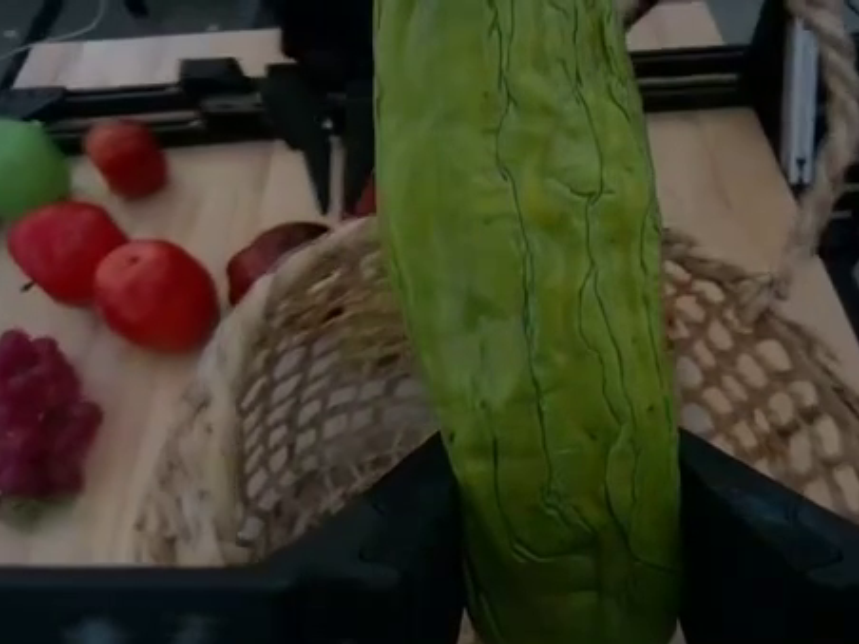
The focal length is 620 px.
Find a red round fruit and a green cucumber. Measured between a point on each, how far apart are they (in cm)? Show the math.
Red round fruit: at (156, 297), depth ≈ 43.2 cm
Green cucumber: at (519, 225), depth ≈ 8.4 cm
Offset in the image plane ≈ 25.4 cm
Depth offset = 43.2 - 8.4 = 34.8 cm
Total distance = sqrt(offset in the image plane^2 + depth offset^2) = sqrt(25.4^2 + 34.8^2) = 43.1 cm
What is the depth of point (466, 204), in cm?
8.4
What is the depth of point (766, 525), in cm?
6.8
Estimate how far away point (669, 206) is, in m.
0.56
